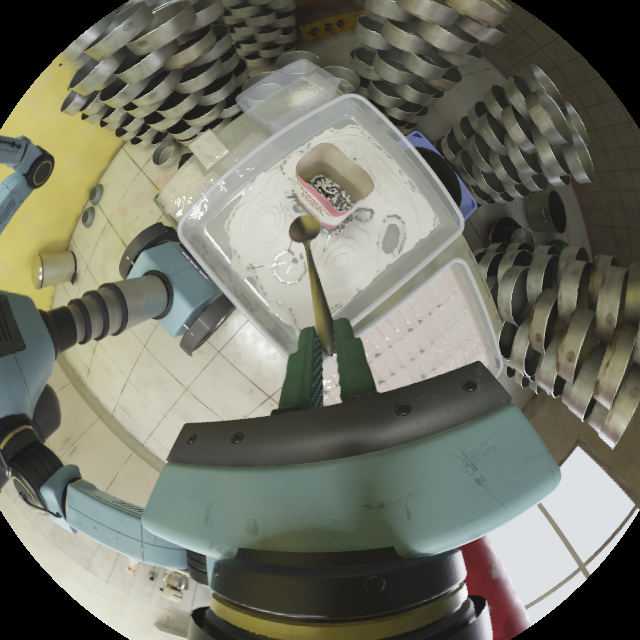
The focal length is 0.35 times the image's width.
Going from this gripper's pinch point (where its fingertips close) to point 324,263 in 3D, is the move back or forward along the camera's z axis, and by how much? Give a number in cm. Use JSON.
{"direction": "forward", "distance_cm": 23.1}

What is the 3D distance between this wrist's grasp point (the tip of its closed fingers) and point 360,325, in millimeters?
287

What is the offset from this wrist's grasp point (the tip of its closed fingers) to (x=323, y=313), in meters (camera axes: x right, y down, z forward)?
(-0.003, -0.015, 0.004)

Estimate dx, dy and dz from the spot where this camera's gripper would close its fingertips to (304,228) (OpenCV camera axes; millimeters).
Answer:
(-21, -104, 65)

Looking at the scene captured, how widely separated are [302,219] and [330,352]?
0.148m

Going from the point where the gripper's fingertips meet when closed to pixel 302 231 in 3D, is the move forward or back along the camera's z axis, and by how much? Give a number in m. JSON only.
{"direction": "forward", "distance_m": 0.063}

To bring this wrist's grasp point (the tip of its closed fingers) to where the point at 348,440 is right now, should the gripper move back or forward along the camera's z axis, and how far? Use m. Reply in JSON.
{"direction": "back", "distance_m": 0.101}

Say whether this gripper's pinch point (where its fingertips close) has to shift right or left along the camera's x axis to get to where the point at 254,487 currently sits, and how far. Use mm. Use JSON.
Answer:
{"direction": "left", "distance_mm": 21}

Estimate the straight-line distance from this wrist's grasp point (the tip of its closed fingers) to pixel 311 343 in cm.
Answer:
2.6

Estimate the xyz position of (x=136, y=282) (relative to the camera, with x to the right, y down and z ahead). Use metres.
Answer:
(-0.590, -0.121, 0.545)

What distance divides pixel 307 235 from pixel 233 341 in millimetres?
1071

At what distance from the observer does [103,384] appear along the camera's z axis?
1204 mm

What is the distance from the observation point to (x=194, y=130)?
560 mm

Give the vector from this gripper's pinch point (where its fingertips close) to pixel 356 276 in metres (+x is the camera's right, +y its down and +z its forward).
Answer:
(0.061, -0.089, 0.243)

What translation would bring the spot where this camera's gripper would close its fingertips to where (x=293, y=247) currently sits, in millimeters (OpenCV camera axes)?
(-52, -138, 226)

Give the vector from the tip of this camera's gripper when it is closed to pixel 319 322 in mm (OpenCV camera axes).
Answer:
(-5, -9, 3)

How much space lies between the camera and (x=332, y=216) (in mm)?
261

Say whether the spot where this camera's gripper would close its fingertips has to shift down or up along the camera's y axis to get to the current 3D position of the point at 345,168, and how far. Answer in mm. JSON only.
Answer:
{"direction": "up", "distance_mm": 206}

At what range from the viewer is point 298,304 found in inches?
15.99
